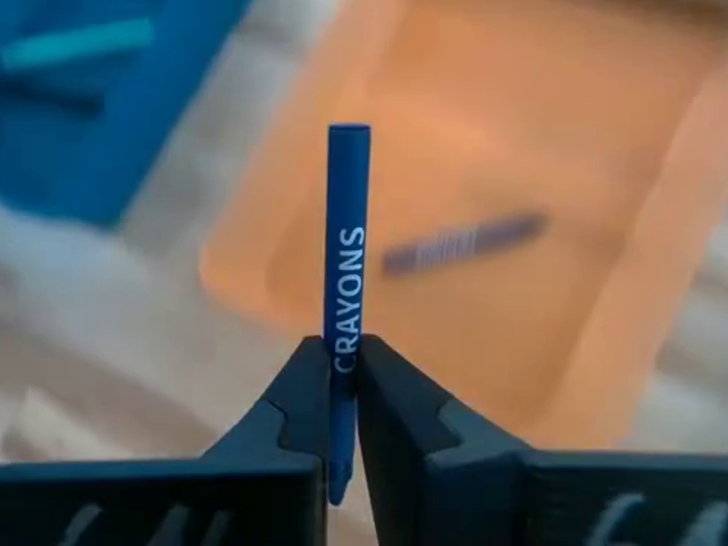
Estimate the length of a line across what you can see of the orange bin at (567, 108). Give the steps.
Real size ≈ 24.3 cm
Edges: (299, 76), (701, 254)
Apparent size = √((701 - 299)² + (254 - 76)²) = 440 px
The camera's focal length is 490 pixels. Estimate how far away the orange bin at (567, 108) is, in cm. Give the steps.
Distance from the camera = focal length × real size / apparent size = 490 × 24.3 / 440 = 27.1 cm
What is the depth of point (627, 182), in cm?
25.8
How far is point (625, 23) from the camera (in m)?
0.272
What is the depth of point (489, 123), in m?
0.280
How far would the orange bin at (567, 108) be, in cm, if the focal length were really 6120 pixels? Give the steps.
Distance from the camera = focal length × real size / apparent size = 6120 × 24.3 / 440 = 338.0 cm
